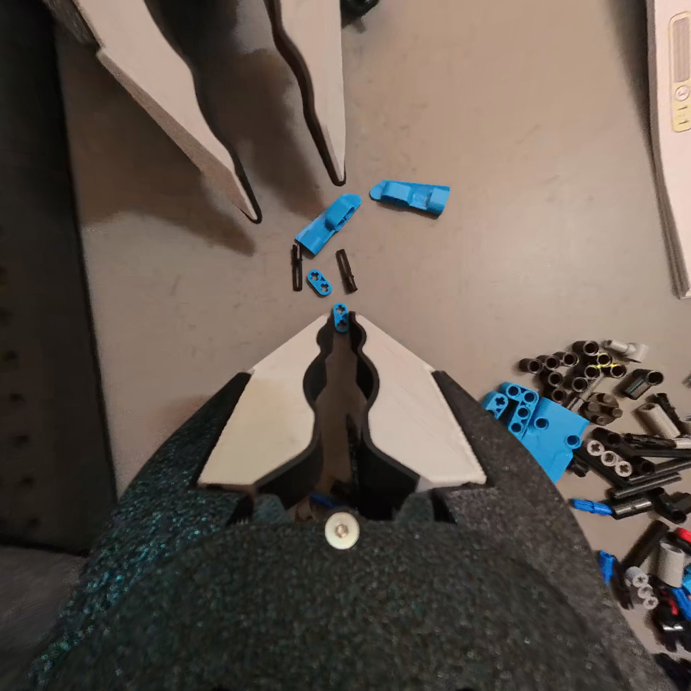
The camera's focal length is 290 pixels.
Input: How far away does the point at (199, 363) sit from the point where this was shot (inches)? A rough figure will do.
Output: 6 in.
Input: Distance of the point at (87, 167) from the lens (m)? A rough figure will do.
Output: 0.17 m, roughly.
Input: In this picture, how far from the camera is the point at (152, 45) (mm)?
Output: Estimated at 89 mm.
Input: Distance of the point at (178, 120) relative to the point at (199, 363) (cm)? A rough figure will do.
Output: Around 11 cm, point to point.
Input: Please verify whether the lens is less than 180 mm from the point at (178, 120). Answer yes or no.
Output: Yes.
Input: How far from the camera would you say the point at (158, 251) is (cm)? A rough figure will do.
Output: Around 16 cm.
